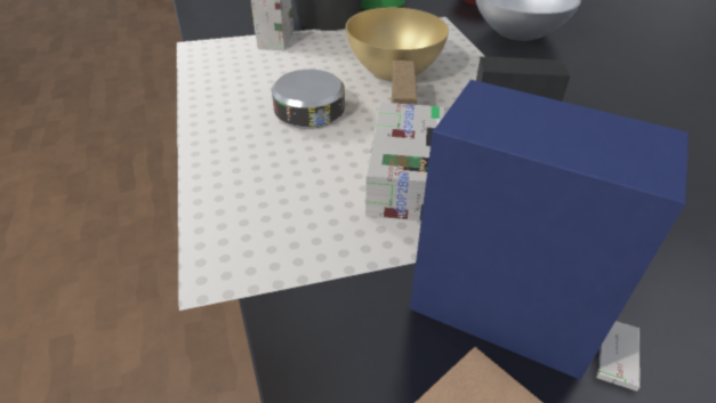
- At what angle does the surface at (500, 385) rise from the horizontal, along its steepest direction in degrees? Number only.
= 0
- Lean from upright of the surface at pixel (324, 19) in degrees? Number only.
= 7
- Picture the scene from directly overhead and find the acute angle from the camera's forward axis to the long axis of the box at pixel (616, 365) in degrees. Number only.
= 22
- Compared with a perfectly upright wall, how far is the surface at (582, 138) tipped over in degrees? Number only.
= 90
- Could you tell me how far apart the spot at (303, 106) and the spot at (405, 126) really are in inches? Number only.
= 5.0
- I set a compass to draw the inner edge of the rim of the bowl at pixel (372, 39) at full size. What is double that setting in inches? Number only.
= 5.1
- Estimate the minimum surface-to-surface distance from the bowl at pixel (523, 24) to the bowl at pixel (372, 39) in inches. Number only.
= 3.9
